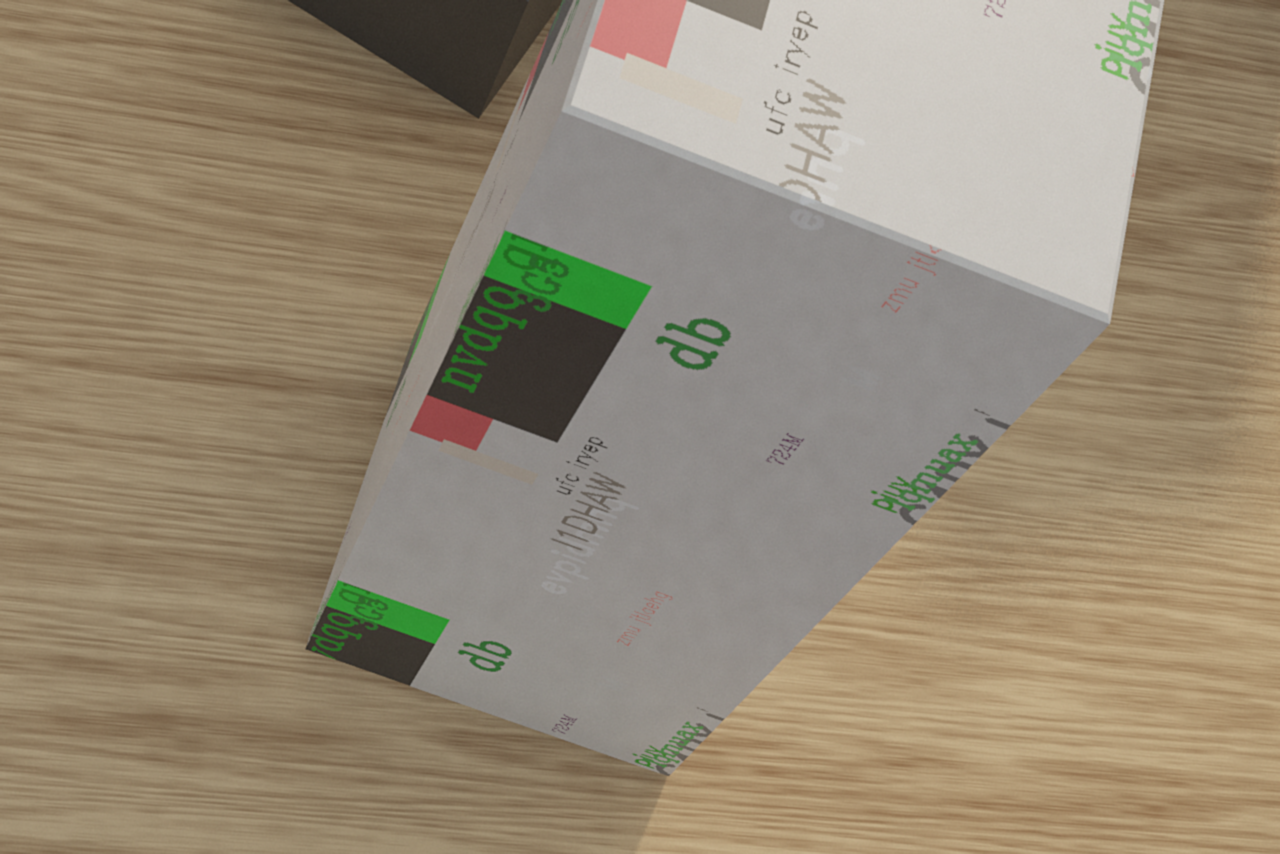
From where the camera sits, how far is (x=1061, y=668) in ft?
1.63

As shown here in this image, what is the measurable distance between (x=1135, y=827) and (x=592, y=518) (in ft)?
0.55

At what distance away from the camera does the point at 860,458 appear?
1.121ft

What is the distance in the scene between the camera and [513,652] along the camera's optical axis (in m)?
0.43

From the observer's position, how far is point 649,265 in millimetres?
313

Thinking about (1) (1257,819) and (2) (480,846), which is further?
(1) (1257,819)

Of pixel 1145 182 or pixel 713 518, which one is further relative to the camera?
pixel 1145 182

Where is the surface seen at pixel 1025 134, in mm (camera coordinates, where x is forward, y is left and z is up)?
(308, -50, 38)

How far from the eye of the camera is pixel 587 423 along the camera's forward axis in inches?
13.85

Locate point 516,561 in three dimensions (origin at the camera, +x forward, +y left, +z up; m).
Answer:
(0.396, 0.021, -0.022)

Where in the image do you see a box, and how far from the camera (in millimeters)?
(729, 341), 324 millimeters

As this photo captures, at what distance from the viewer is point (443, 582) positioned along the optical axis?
16.13 inches

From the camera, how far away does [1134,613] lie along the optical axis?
1.664 ft

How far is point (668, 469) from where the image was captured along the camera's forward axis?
1.174ft

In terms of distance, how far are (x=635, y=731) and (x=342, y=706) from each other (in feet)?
0.18

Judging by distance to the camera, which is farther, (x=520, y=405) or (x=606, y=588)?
(x=606, y=588)

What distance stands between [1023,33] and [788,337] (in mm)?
51

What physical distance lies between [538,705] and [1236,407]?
0.621ft
